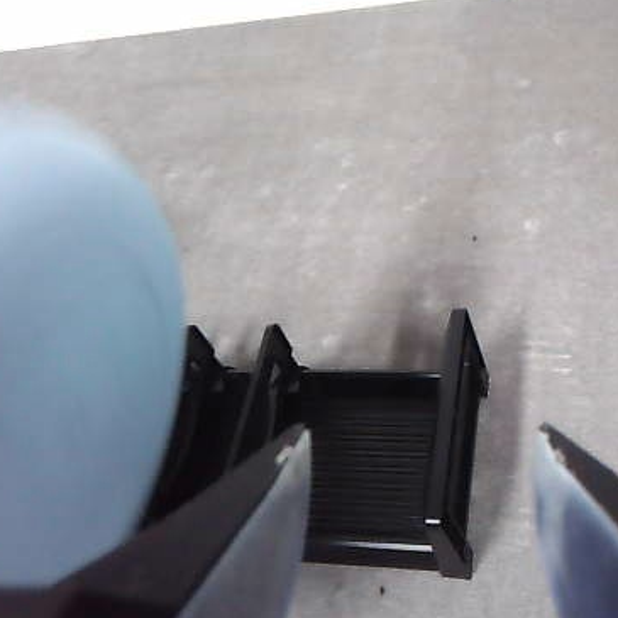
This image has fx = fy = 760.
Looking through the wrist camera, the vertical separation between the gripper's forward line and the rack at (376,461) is 17.8 centimetres down.
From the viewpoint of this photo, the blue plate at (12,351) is 27.1 centimetres away.
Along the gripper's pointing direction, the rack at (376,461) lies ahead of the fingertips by 26.6 centimetres.
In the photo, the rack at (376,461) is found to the left of the gripper.
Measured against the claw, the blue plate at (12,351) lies left.
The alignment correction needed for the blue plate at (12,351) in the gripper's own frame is 14.5 centimetres left and 4.4 centimetres down.
